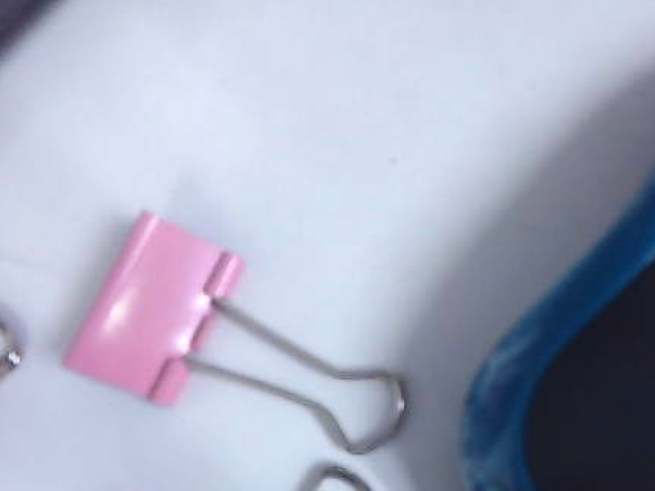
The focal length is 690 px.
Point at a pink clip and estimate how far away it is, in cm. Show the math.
Location: (149, 317)
Endpoints: (117, 385), (194, 236)
Apparent size = sqrt((194 - 117)^2 + (385 - 236)^2) = 168 px
Physical size: about 2.5 cm
Depth = focal length * physical size / apparent size = 690 * 2.5 / 168 = 10.3 cm
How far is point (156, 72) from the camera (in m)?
0.11
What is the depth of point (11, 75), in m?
0.11
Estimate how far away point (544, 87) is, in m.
0.11
